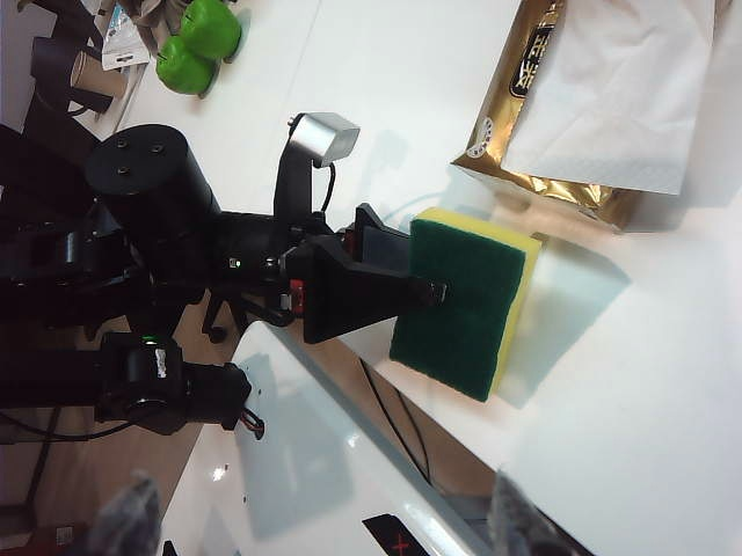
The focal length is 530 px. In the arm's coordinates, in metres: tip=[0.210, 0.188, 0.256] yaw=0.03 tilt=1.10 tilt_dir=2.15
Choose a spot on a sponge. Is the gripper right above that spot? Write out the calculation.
Sponge: pixel (455, 341)
Where the gripper would land: (720, 467)
Offset right in the picture ≈ -0.126 m
Offset up in the picture ≈ 0.071 m
Picture right, in the arm's axes = (cos(yaw), sin(yaw)) = (cos(0.03), sin(0.03)) = (1.000, 0.030)
Picture up, in the arm's axes = (-sin(yaw), cos(yaw)) = (-0.030, 1.000)
Move = offset right × picture right + offset up × picture up = -0.126 × (1.000, 0.030) + 0.071 × (-0.030, 1.000) = (-0.128, 0.067) m
Target = tip + move = (0.210, 0.188) + (-0.128, 0.067) = (0.082, 0.255) m
Length of the move = √((-0.128)² + 0.067²) = 0.144 m
Lined up (within 0.02 m)? 0.144 ≥ 0.02, so no
